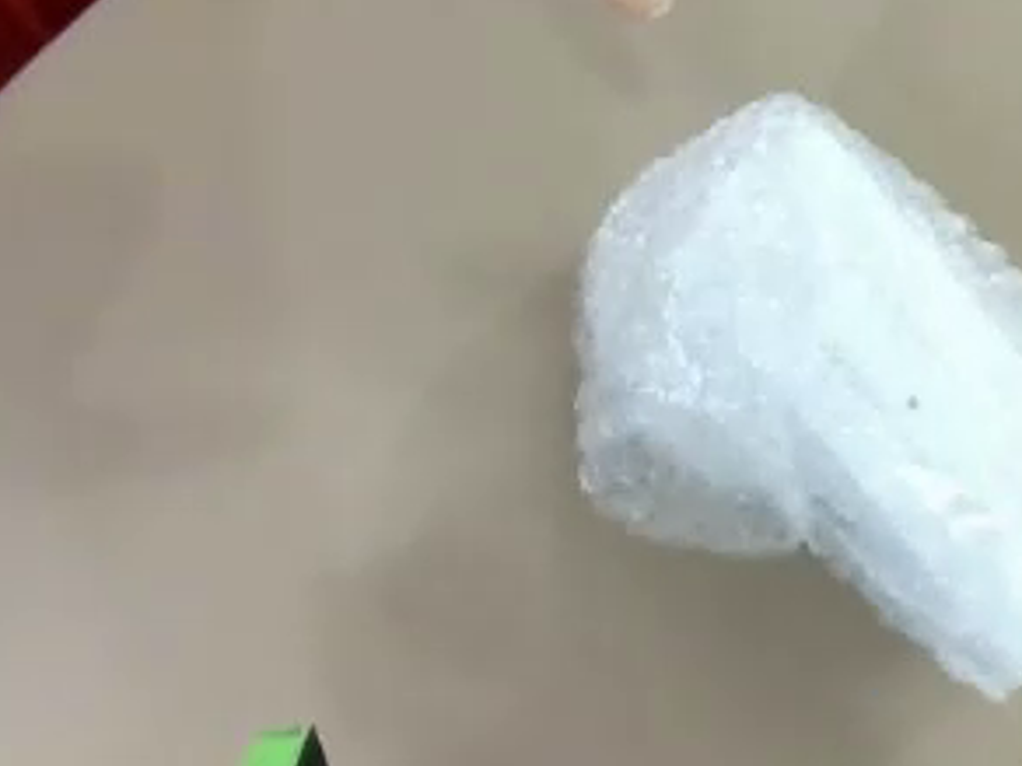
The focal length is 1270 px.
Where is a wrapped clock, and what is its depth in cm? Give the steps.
Location: (883, 389)
Endpoints: (761, 555), (1003, 260)
Size in pixels = √((1003 - 761)² + (555 - 260)²) = 382 px
Actual size ≈ 8.6 cm
Depth = focal length × actual size / size in pixels = 1270 × 8.6 / 382 = 28.6 cm
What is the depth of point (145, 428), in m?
0.331
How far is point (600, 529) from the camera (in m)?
0.336
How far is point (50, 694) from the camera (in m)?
0.321
